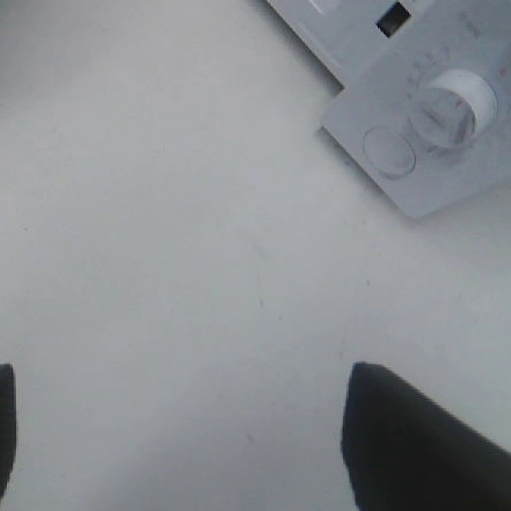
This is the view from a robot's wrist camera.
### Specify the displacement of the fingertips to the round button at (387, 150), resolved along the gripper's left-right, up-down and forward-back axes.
right by 132 millimeters, up by 5 millimeters and forward by 254 millimeters

